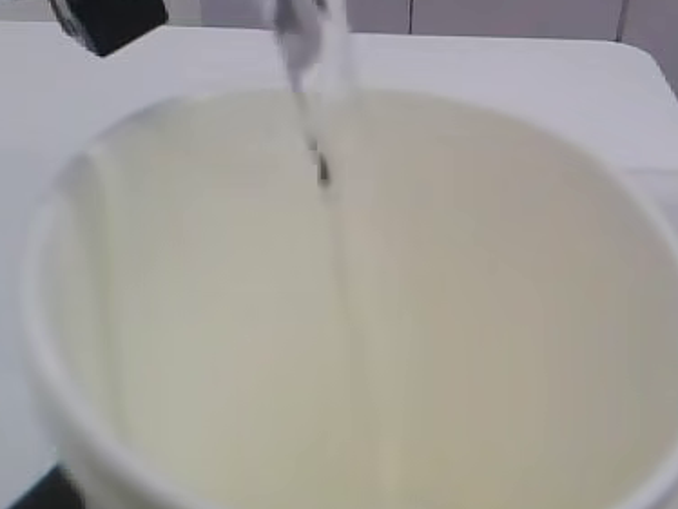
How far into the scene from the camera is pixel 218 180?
11.6 cm

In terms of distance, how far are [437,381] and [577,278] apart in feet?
0.100

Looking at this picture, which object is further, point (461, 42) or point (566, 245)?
point (461, 42)

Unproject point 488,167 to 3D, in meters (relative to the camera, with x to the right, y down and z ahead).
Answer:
(0.020, -0.012, 0.119)

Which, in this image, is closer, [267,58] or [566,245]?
[566,245]

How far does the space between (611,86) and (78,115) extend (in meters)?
0.297

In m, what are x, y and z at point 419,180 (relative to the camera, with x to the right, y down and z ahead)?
(0.011, -0.010, 0.123)

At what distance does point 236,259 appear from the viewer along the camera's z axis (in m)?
0.123

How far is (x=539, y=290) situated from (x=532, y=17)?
6.541ft

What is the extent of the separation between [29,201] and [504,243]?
1.036 feet

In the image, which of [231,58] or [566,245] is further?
[231,58]

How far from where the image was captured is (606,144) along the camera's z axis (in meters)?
0.450

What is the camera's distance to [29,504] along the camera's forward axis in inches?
3.79

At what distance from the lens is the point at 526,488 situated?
12.2 centimetres

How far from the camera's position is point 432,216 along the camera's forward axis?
4.89 inches

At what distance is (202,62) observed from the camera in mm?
543

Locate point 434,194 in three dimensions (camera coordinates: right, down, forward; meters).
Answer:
(0.013, -0.008, 0.123)

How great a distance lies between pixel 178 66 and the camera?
536mm

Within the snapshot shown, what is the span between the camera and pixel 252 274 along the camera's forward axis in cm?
12.5
